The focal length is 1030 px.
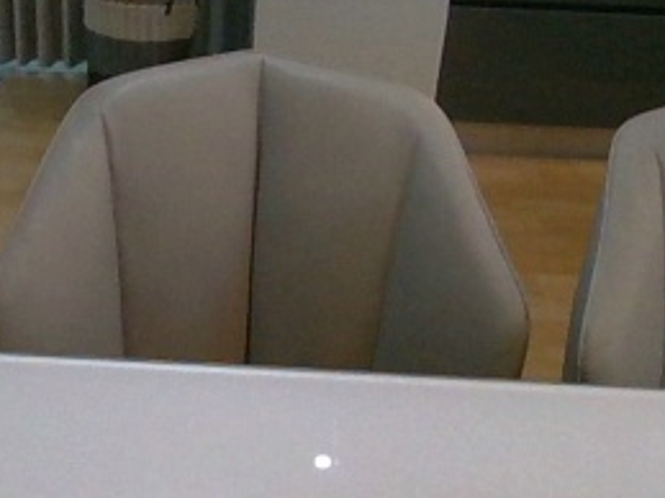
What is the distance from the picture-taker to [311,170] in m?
0.901

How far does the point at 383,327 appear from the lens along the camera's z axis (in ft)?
3.037

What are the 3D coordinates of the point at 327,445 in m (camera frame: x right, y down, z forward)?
(-0.004, 0.143, 0.742)

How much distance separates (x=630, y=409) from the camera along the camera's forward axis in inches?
32.36

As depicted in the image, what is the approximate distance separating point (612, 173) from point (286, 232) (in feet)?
0.959

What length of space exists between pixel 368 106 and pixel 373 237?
0.112 m

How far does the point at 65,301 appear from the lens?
2.795 feet

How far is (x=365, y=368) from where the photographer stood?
37.06 inches

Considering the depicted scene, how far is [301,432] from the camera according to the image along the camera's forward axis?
760 mm

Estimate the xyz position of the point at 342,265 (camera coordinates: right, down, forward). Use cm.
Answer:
(0.8, 1.6, 91.3)

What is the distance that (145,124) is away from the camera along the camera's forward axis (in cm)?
87.2

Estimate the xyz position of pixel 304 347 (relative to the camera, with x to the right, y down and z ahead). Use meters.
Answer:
(-0.027, 0.091, 0.938)

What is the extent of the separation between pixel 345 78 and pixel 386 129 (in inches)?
2.30

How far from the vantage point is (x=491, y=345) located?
88.0 cm

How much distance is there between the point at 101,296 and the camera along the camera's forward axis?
88.1 centimetres
